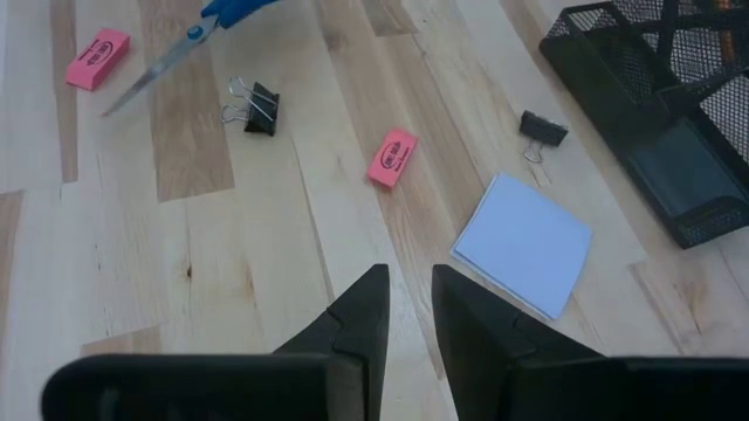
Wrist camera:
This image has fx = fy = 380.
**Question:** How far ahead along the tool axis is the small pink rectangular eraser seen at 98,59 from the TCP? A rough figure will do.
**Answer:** 19 cm along the approach axis.

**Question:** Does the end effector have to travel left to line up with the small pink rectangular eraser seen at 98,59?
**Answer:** Yes

